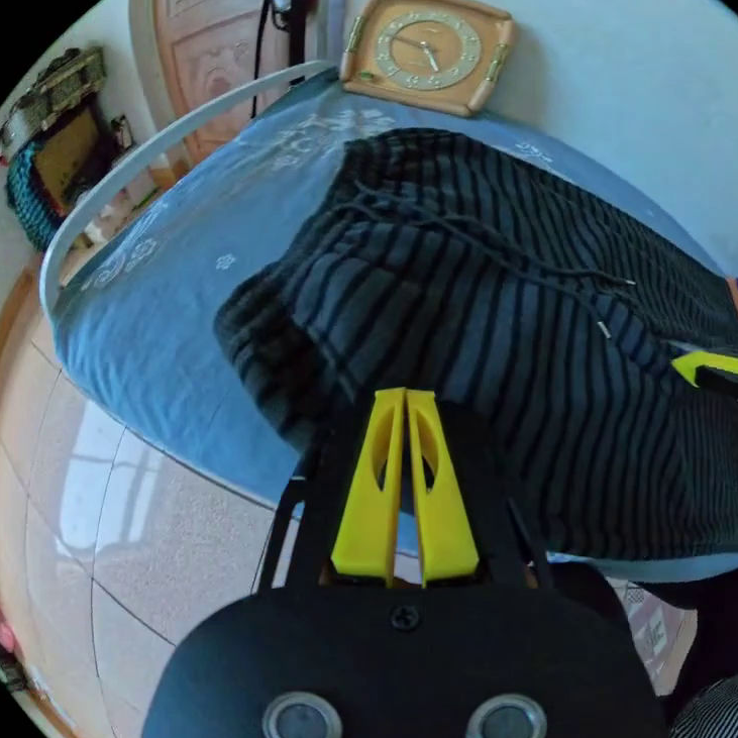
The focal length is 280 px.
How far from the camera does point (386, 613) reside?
0.141 feet

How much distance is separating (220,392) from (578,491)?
0.383 meters

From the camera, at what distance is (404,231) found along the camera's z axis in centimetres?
31.0

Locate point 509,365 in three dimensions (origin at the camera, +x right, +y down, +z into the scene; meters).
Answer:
(0.142, -0.005, 0.266)

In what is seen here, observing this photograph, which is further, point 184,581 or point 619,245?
point 184,581

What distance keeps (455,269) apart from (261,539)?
0.889 m

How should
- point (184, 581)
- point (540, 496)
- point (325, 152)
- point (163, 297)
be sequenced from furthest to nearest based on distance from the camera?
point (184, 581)
point (325, 152)
point (163, 297)
point (540, 496)

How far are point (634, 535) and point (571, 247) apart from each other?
1.444 feet

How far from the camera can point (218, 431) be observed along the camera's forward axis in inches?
10.26

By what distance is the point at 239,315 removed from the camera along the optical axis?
261 mm

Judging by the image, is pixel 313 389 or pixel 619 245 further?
pixel 619 245

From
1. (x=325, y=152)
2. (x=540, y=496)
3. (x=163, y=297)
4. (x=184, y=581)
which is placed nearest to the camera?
(x=540, y=496)

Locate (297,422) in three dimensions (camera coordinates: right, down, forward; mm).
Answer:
(-57, 41, 218)

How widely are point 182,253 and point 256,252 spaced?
12.4 centimetres

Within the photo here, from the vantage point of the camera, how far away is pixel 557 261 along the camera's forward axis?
0.348 meters

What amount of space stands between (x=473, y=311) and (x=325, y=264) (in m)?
0.165

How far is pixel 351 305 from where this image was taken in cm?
24.4

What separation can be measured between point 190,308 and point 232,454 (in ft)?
0.620

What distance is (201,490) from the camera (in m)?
0.810

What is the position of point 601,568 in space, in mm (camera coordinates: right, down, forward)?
(268, 229, 202)

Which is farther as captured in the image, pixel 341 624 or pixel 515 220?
pixel 515 220

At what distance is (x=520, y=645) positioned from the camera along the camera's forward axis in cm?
3.2

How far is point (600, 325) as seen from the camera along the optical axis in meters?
0.303
